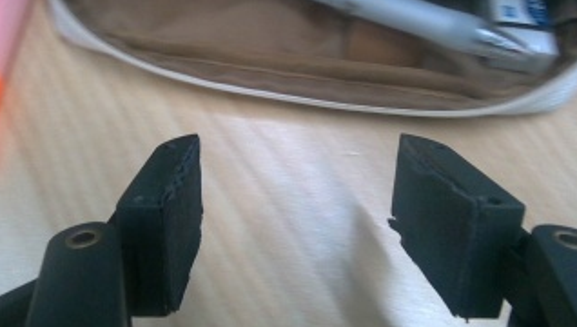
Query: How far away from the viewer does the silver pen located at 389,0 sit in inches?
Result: 5.3 inches
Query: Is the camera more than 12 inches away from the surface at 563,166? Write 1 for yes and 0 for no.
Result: 0
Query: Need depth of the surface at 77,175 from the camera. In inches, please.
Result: 5.2 inches
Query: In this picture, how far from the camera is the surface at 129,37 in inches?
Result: 5.8 inches
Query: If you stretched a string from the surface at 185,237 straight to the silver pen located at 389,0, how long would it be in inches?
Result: 4.1 inches
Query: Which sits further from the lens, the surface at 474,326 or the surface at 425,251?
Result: the surface at 474,326
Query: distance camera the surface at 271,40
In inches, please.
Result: 5.9 inches
